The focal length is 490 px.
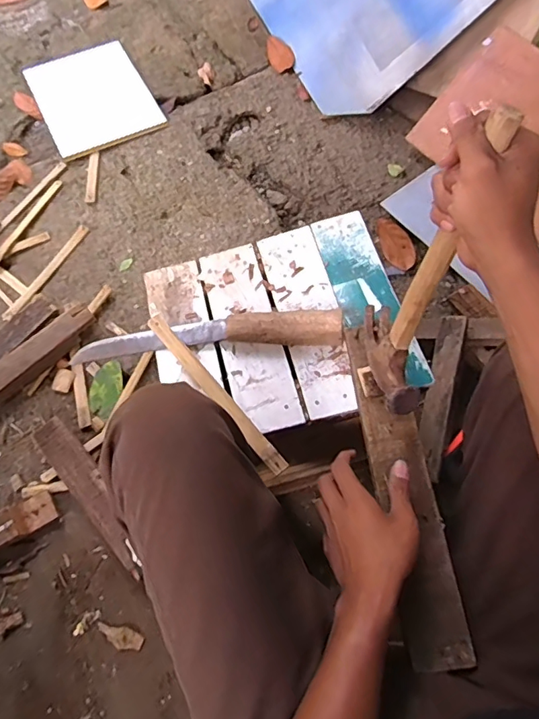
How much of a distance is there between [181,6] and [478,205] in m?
1.580

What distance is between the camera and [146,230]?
3.851 ft

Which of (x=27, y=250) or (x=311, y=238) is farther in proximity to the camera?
(x=27, y=250)

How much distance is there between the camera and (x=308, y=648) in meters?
0.432

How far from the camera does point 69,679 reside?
0.846 metres

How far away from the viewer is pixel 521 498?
1.531 ft

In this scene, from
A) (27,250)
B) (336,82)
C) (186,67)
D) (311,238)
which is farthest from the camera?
(186,67)

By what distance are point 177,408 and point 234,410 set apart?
0.167 meters

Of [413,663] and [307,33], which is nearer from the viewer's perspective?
[413,663]

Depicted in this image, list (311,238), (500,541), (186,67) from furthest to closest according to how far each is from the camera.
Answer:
(186,67), (311,238), (500,541)

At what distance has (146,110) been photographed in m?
1.314

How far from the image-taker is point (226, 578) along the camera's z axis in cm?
42.2

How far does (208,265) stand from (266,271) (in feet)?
0.300

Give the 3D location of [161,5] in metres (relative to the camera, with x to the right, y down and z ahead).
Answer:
(-0.335, -1.098, 1.529)

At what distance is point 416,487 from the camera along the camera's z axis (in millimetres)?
533

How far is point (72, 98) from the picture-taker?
1331 mm

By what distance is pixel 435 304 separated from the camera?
3.561 feet

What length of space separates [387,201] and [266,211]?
11.12 inches

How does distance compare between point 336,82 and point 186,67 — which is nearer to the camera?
point 336,82

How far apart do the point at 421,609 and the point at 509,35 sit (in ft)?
3.998

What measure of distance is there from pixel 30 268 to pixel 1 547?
0.610m

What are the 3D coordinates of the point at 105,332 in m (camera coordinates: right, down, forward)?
(-0.353, -0.059, 1.063)

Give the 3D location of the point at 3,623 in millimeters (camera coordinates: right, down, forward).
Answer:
(-467, 462, 864)
